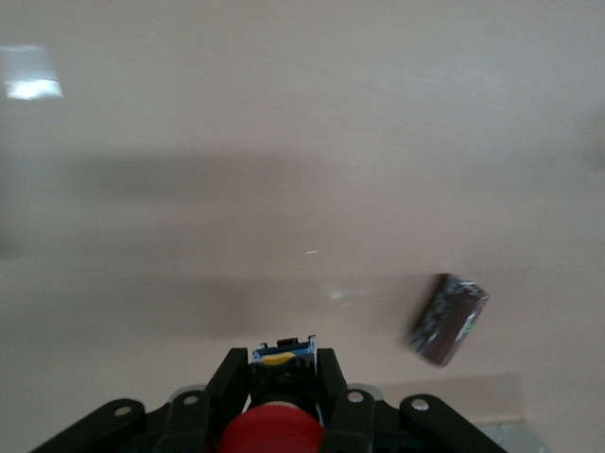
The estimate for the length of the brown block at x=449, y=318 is 7 cm.
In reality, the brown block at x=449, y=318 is 4 cm wide.
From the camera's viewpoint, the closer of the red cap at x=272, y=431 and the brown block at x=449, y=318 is the red cap.
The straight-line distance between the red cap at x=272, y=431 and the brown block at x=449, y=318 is 18 cm.
